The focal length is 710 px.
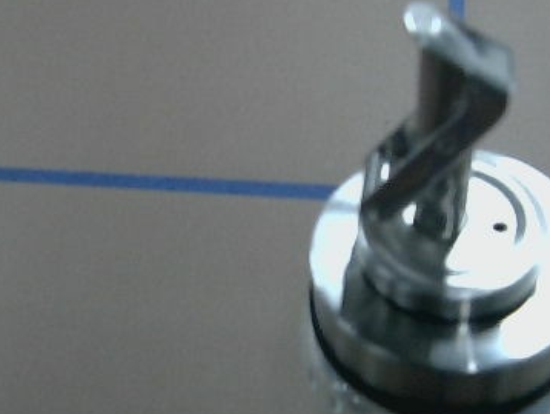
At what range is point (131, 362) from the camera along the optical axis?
1.005 feet

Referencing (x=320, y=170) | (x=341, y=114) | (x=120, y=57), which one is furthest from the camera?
(x=120, y=57)

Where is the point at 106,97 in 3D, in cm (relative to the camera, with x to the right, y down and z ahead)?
(-9.9, -6.4, 42.4)

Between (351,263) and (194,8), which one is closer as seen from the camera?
(351,263)

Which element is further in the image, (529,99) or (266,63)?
(266,63)

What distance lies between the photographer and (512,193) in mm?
124

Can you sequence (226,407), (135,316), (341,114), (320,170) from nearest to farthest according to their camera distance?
1. (226,407)
2. (135,316)
3. (320,170)
4. (341,114)

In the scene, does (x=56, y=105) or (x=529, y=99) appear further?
(x=56, y=105)

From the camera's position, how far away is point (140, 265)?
340 millimetres

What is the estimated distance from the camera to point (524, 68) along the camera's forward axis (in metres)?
0.400

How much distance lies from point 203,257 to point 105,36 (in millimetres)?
197

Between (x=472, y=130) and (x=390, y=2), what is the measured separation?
0.376m

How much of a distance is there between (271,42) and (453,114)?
1.160 feet

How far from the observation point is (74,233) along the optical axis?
358 millimetres

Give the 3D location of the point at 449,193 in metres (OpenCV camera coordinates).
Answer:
(0.028, -0.002, 0.112)

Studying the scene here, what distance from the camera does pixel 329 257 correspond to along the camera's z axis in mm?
129

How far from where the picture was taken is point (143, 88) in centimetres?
42.5

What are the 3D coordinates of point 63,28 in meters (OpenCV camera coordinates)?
(-0.138, -0.116, 0.473)

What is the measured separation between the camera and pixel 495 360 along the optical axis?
0.366 feet

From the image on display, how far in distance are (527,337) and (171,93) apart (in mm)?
334

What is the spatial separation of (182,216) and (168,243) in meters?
0.018

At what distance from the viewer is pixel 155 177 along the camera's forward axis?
377mm

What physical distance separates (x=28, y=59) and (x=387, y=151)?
39.1 cm
